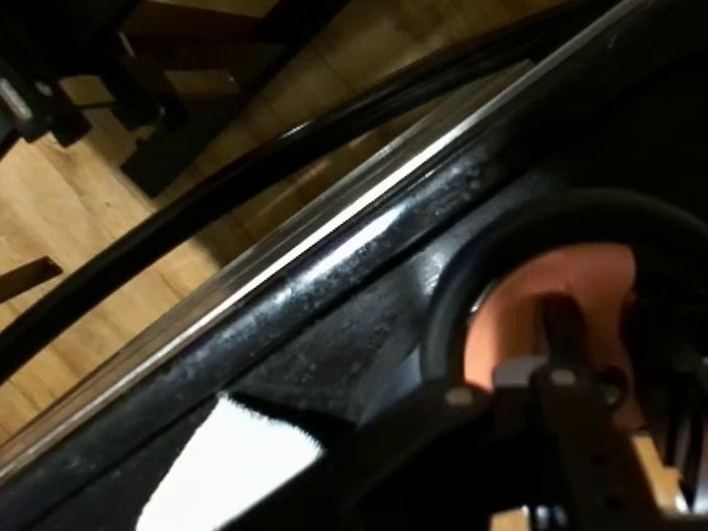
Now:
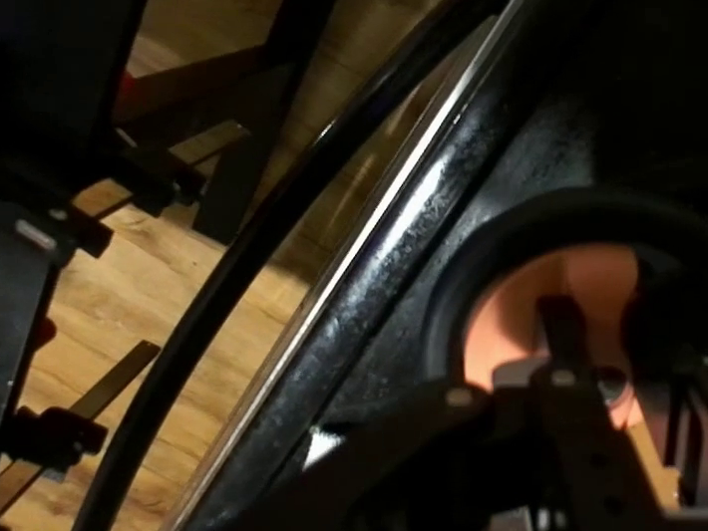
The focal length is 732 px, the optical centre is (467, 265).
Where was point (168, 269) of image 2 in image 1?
[77, 201]
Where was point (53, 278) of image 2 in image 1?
[2, 152]
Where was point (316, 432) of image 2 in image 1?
[224, 398]
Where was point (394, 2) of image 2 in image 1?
[399, 27]
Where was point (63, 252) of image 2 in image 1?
[36, 127]
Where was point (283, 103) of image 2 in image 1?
[260, 80]
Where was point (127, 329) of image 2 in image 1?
[9, 247]
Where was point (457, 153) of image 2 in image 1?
[468, 169]
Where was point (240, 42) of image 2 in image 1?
[238, 8]
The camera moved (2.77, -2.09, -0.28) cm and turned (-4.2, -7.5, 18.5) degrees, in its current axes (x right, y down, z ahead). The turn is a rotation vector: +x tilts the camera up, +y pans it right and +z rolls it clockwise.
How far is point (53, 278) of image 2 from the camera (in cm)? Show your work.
Same point in image 1: (2, 152)
Lens distortion: small
Without the rotation = (2, 152) rotated by (4.2, 7.5, -18.5) degrees = (104, 237)
Disparity in x = 104 − 53 = 51 px
Pixels from centre = 104 − 467 = -363 px
Depth = (focal length × move right − pixels from centre × move ahead) / disparity = (732 × 2.77 − (-363) × (-0.28)) / 51 = (2027.64 − 101.64) / 51 = 1926 / 51 = 37.8 cm
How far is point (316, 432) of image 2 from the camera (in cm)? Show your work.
Same point in image 1: (224, 398)
Lens distortion: small
Without the rotation = (224, 398) rotated by (4.2, 7.5, -18.5) degrees = (371, 393)
Disparity in x = 371 − 316 = 55 px
Pixels from centre = 371 − 467 = -96 px
Depth = (focal length × move right − pixels from centre × move ahead) / disparity = (732 × 2.77 − (-96) × (-0.28)) / 55 = (2027.64 − 26.88) / 55 = 2000.76 / 55 = 36.4 cm
